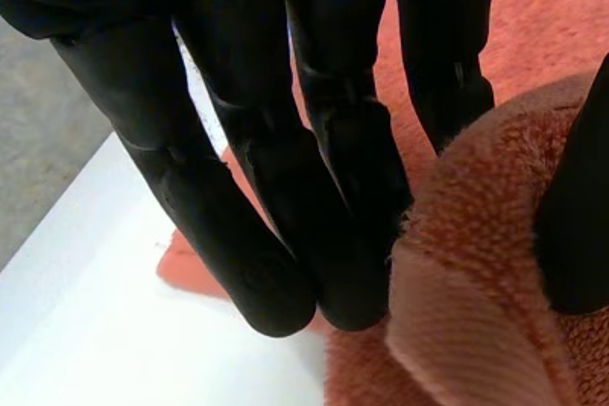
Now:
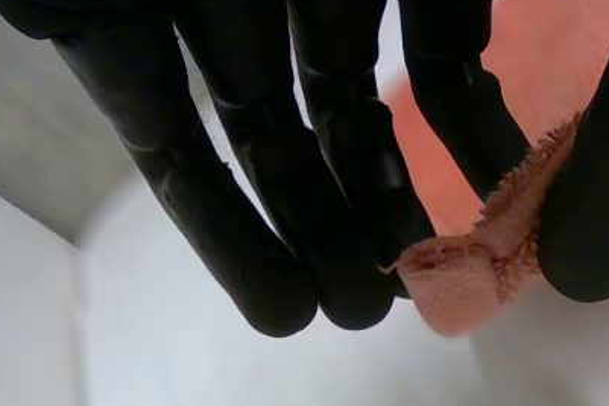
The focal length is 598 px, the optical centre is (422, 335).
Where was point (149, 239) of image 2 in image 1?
out of view
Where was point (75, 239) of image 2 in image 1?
out of view
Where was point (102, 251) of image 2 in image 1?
out of view
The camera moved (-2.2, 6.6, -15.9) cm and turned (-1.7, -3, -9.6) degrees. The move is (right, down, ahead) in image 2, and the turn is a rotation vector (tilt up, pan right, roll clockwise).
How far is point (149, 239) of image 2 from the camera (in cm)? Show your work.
Match in image 1: out of view, so can't triangulate
Depth by eye ≈ 56.6 cm
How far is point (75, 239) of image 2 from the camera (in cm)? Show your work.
Match in image 1: out of view, so can't triangulate
Depth by eye ≈ 66.2 cm
